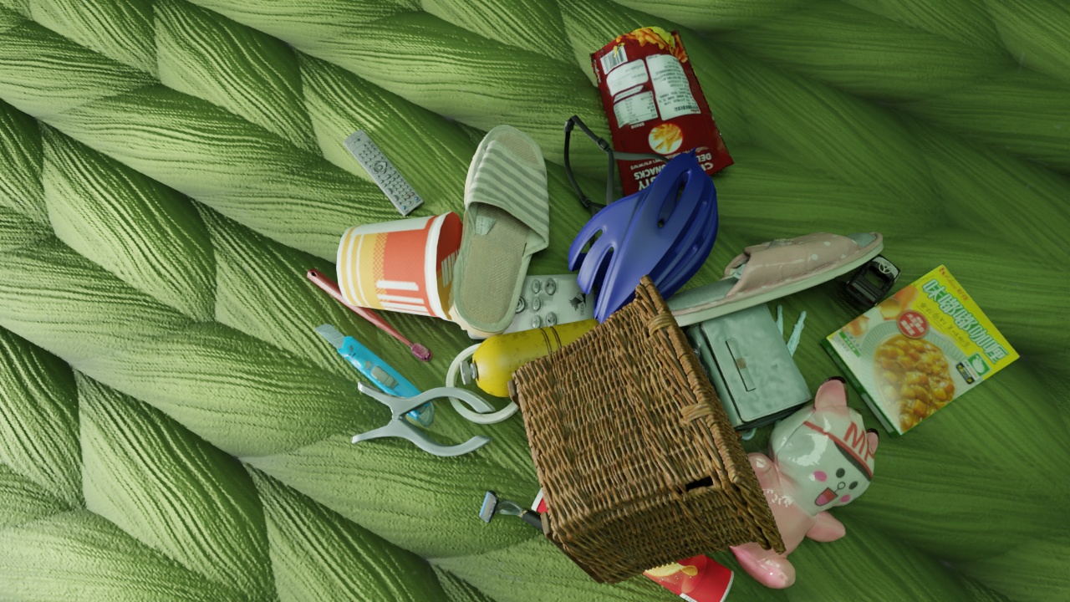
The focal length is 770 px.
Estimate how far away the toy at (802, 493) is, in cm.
80.2
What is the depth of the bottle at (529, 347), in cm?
85.0
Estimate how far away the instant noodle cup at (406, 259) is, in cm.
88.8
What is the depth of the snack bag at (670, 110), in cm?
95.8
